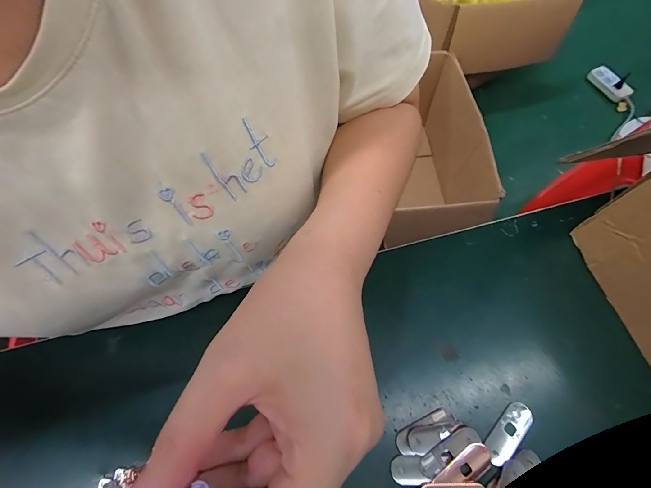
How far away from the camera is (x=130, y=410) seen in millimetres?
264

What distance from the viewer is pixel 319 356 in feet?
0.377

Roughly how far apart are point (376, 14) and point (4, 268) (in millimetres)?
254

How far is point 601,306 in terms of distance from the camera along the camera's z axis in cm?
28.7

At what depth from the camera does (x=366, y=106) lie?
252 mm

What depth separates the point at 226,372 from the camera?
0.116 meters

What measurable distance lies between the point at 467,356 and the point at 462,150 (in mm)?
719

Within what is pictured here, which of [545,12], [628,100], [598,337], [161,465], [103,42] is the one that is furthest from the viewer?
[628,100]

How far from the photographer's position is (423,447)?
0.248 metres

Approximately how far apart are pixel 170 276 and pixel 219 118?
120 millimetres

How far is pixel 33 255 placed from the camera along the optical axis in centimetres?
17.8

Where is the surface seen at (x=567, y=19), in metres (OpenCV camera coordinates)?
(0.717, -0.667, 0.962)

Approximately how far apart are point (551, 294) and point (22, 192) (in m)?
0.383

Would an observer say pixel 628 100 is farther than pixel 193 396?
Yes

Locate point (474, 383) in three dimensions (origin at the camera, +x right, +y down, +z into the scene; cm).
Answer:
(12.2, 11.4, 26.6)

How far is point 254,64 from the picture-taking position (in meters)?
0.163

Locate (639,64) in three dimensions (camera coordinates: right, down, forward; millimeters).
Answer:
(1148, -658, 1184)

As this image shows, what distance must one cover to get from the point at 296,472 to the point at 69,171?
170 millimetres

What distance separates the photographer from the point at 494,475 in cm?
23.9

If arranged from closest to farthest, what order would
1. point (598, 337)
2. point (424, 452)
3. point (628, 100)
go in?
point (424, 452) < point (598, 337) < point (628, 100)

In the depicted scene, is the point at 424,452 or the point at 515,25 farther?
the point at 515,25

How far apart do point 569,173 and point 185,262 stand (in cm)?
129.7
